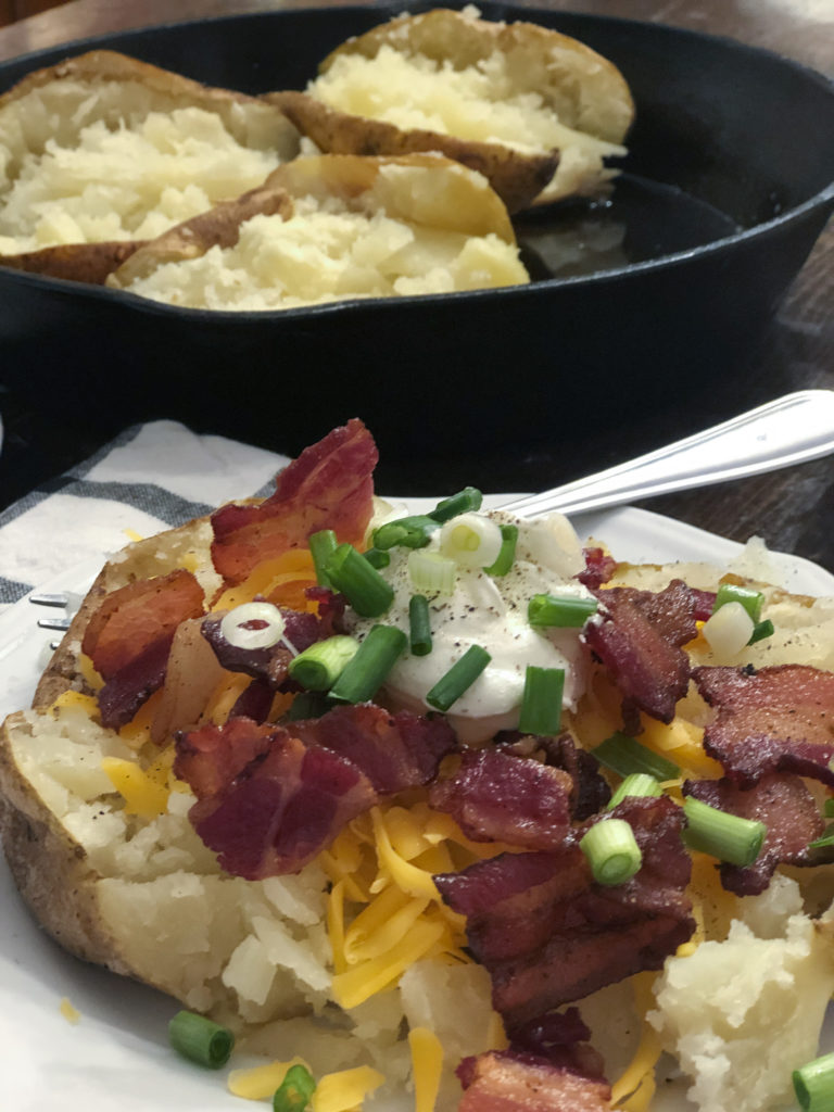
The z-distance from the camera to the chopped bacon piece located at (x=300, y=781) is 29.1 centimetres.
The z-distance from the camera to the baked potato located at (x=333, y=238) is 49.9 centimetres.
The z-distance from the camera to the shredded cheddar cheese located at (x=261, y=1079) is 28.1 centimetres.
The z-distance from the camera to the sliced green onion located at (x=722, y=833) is 29.0 centimetres.
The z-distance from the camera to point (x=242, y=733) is 29.4 centimetres.
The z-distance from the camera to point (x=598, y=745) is 31.0 centimetres.
